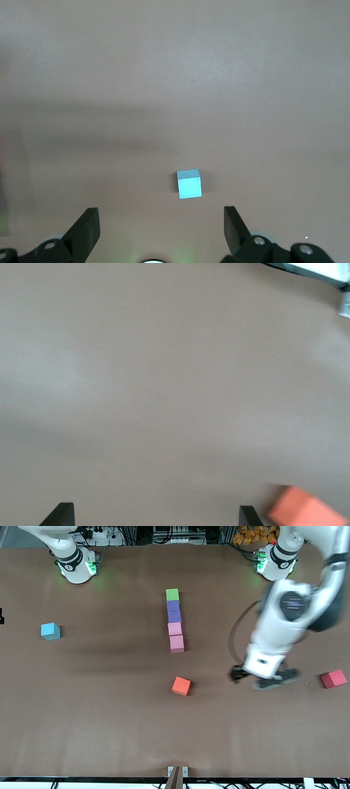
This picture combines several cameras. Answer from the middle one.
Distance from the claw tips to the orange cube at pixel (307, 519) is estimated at 12 inches.
